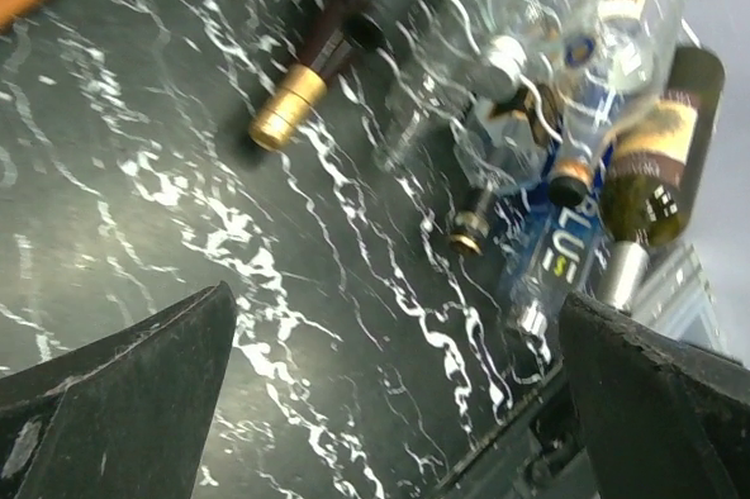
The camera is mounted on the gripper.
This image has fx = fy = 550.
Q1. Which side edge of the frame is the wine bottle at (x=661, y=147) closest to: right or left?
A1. right

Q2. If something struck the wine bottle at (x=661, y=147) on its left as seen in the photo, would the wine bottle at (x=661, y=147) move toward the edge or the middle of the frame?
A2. the edge

